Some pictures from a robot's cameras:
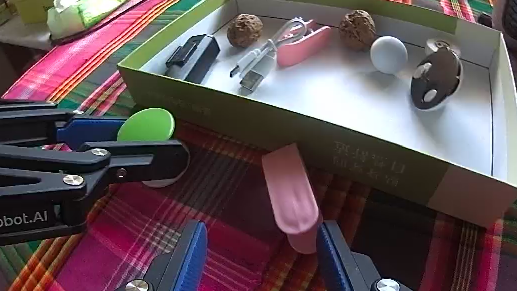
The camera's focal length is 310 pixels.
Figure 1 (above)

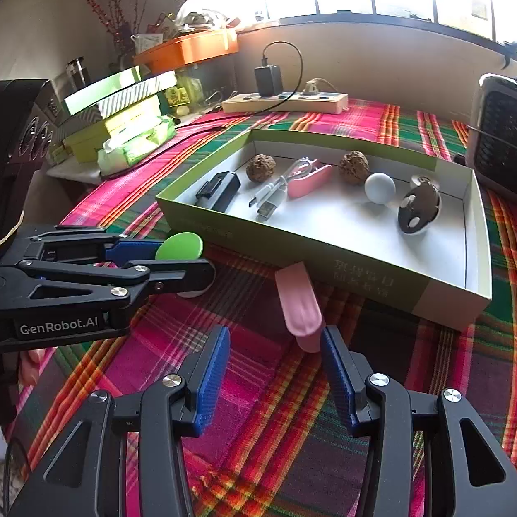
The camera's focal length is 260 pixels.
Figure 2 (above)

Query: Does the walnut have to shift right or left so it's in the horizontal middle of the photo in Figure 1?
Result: Left.
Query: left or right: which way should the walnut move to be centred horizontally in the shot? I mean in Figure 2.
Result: Left.
